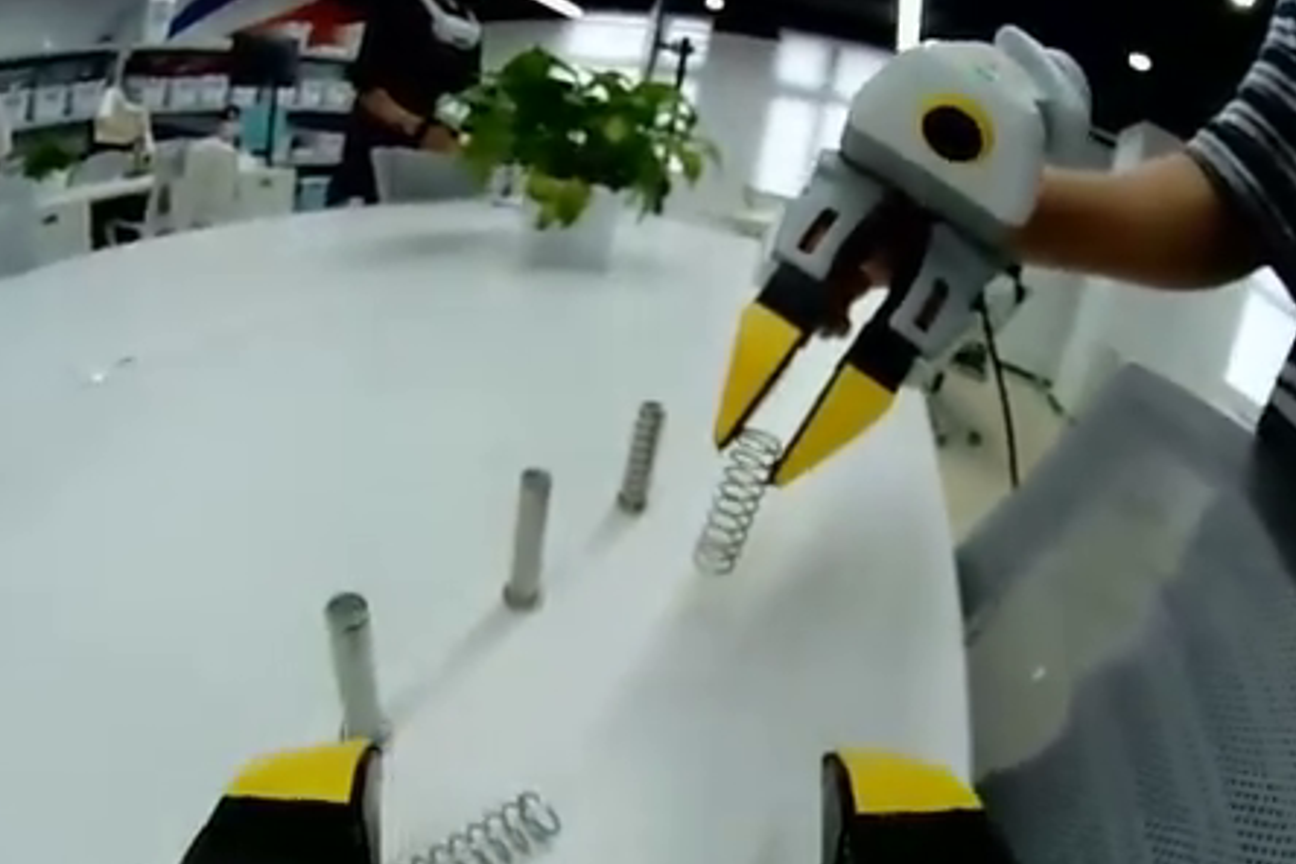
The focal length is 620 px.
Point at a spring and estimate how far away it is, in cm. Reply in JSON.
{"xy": [751, 456], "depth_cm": 19.6}
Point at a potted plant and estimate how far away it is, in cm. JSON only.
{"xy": [602, 144], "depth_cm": 78.1}
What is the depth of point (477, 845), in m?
0.144
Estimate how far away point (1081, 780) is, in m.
0.171
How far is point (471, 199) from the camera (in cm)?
148.4
